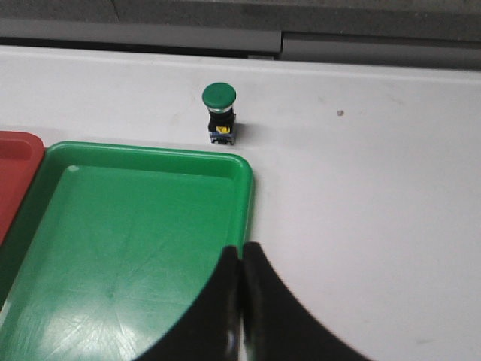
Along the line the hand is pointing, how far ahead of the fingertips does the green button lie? ~12.4 inches
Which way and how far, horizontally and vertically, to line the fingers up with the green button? left 1.0 inches, then up 0.3 inches
